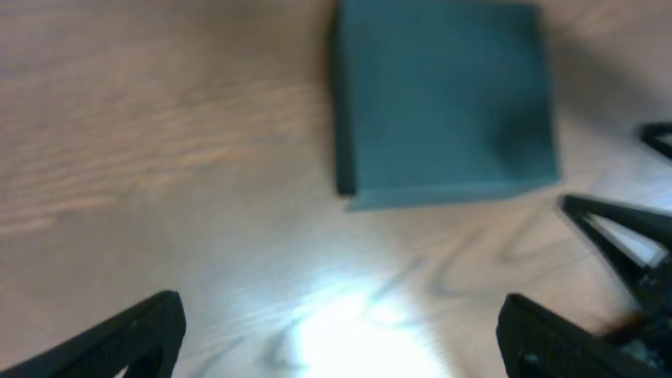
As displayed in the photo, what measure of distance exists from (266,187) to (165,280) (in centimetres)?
13.9

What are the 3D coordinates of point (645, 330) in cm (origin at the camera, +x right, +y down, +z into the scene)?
(40.4, 18.6, 44.6)

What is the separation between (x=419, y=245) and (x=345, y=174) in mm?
131

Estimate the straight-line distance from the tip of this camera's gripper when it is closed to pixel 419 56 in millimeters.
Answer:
276

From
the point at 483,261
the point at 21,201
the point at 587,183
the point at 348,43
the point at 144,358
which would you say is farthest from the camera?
the point at 587,183

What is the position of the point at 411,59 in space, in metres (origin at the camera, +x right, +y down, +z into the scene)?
(0.066, -0.118, 0.309)

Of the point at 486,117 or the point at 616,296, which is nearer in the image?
the point at 486,117

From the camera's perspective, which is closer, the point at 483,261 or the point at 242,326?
the point at 242,326

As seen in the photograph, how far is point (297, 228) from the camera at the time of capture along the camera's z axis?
0.37 metres

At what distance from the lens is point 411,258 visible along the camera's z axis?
0.40m

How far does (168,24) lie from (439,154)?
0.30m

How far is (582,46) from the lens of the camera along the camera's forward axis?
443mm

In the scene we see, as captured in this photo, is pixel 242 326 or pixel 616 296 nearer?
pixel 242 326

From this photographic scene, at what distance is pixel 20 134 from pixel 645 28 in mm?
754

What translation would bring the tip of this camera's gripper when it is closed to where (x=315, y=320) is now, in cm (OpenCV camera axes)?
(-2.5, 11.1, 28.1)

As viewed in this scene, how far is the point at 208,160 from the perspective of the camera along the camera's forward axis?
355 mm

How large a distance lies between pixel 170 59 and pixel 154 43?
0.02 metres

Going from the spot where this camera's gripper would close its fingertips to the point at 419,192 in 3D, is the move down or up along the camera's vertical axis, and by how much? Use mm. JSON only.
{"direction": "up", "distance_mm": 31}

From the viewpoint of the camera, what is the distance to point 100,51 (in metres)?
0.34

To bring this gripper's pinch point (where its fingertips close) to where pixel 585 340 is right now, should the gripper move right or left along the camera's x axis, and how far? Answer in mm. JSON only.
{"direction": "right", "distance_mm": 50}

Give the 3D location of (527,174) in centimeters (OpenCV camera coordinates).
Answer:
(18.5, -1.4, 33.3)

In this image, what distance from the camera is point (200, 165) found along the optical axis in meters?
0.35

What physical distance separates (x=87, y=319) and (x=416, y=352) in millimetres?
351

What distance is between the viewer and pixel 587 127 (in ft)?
1.46

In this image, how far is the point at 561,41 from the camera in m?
0.44

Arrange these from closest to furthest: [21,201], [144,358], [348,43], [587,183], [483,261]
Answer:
1. [144,358]
2. [348,43]
3. [21,201]
4. [483,261]
5. [587,183]

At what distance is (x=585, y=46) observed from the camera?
44.4 cm
